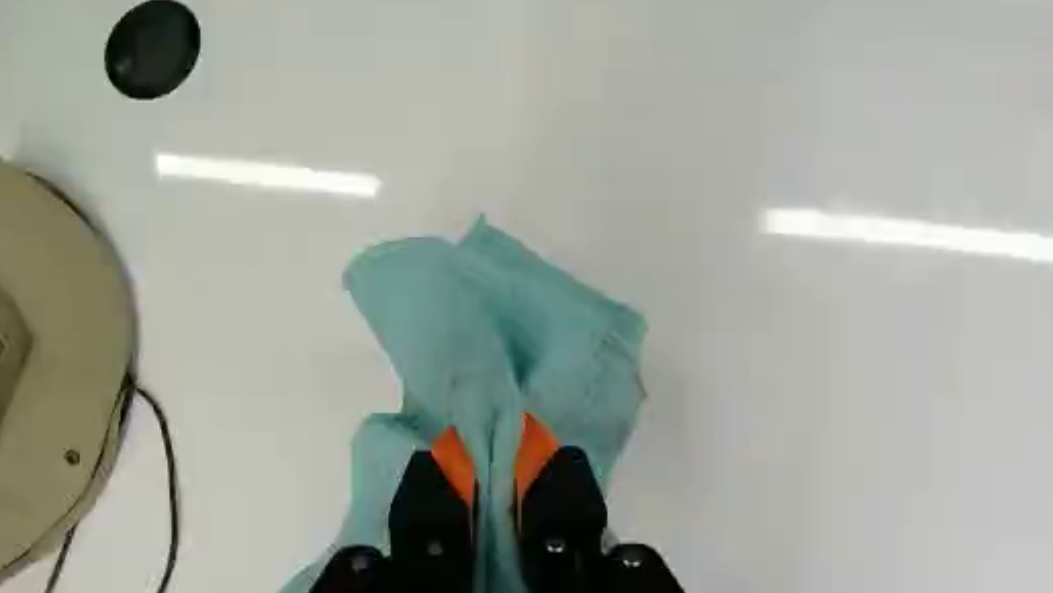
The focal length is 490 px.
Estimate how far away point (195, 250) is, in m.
0.383
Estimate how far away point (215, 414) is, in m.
0.370
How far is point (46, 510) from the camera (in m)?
0.365
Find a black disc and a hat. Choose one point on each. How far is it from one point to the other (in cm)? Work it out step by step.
Black disc: at (152, 50), depth: about 40.0 cm
Hat: at (3, 352), depth: about 35.0 cm
Offset across the image: about 26.3 cm
Depth offset = 40.0 - 35.0 = 5.0 cm
Distance = sqrt(offset across the image^2 + depth offset^2) = sqrt(26.3^2 + 5.0^2) = 26.8 cm
